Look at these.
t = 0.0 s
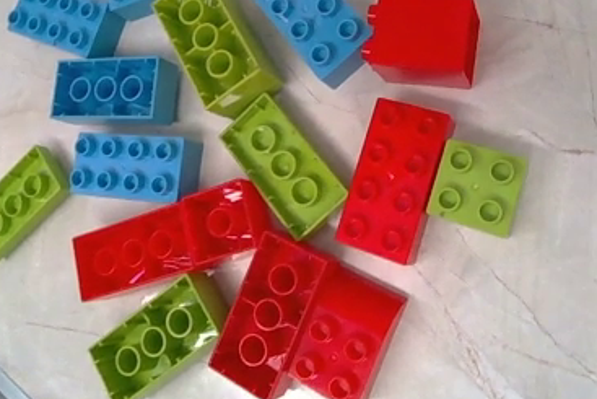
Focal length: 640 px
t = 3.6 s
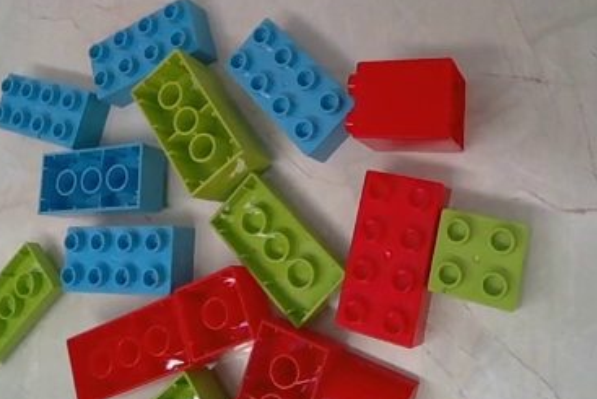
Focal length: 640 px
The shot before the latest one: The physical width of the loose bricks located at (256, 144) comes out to 3.2 cm.
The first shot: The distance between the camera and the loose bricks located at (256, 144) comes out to 30.0 cm.
